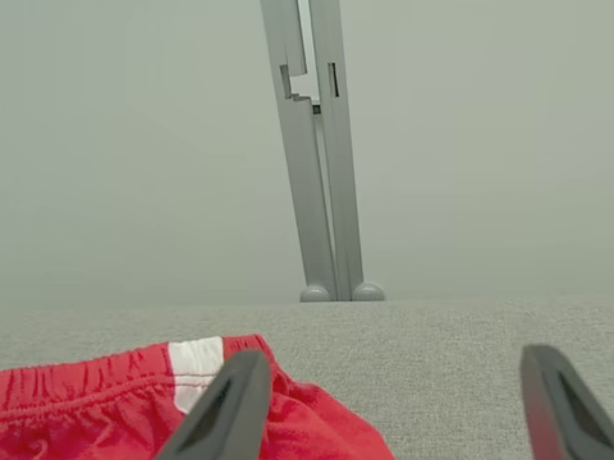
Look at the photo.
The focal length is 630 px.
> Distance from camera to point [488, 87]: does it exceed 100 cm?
no
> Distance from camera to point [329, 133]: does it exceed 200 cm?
no
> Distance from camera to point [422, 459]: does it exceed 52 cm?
no
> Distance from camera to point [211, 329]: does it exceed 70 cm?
no
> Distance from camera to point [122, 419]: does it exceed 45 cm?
no
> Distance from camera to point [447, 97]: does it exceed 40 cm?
yes
